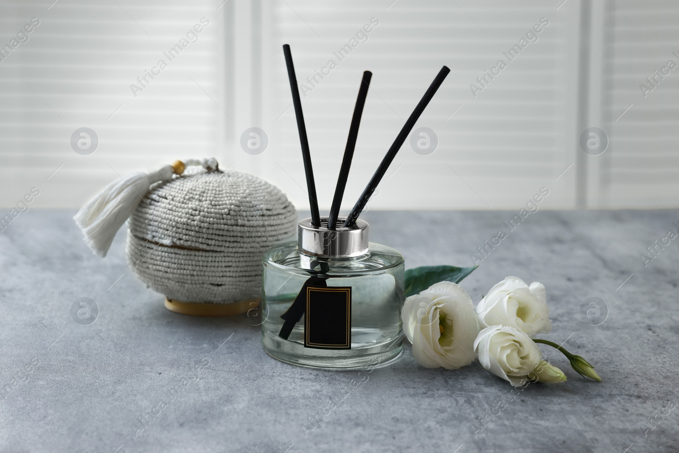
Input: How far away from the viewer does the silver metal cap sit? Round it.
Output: 55 centimetres
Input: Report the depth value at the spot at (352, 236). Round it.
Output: 55 centimetres
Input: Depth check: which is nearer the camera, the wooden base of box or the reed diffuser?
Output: The reed diffuser
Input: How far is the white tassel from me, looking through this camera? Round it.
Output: 62 centimetres
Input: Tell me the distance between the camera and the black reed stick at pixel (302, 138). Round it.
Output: 57 centimetres
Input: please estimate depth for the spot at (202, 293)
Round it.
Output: 62 centimetres
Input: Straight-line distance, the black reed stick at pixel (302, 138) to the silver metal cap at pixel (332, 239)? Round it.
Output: 7 centimetres
